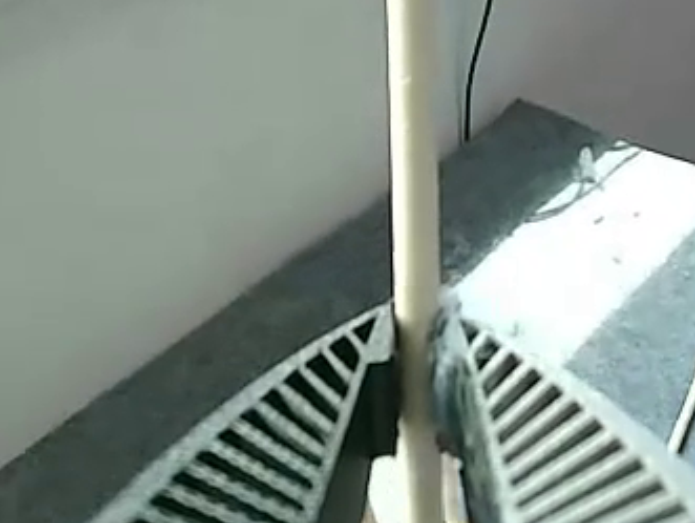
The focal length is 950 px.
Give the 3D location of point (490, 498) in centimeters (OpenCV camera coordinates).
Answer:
(1.5, 2.4, 9.9)

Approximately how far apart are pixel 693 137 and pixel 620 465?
3.408 feet

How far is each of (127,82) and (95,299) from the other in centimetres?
11.7

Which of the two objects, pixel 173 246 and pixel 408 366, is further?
pixel 173 246

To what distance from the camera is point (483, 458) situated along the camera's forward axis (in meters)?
0.10

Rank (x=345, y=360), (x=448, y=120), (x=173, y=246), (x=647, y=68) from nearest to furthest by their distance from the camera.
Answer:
(x=345, y=360)
(x=173, y=246)
(x=448, y=120)
(x=647, y=68)

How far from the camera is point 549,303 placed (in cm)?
55.5

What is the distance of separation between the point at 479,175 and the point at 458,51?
9.0 cm

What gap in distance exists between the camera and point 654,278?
55.6cm

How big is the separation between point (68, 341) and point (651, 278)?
0.33 meters

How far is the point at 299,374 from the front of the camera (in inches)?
4.73

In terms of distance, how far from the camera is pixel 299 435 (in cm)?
10.9

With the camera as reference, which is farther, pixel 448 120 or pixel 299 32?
pixel 448 120

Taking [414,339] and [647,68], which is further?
[647,68]

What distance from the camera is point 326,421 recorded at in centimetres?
11.2

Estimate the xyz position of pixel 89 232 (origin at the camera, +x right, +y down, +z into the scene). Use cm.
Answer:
(-12.9, -1.6, 49.9)

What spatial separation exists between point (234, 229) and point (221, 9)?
13.5 centimetres

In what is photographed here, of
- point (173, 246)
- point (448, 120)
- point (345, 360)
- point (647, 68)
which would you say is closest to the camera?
point (345, 360)

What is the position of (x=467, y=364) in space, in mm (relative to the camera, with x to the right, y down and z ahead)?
(15, 13, 119)

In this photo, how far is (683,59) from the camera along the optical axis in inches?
37.50

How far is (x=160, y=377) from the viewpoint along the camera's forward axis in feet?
1.82

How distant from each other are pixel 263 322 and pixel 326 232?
8.5 centimetres

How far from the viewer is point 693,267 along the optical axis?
55.9 centimetres
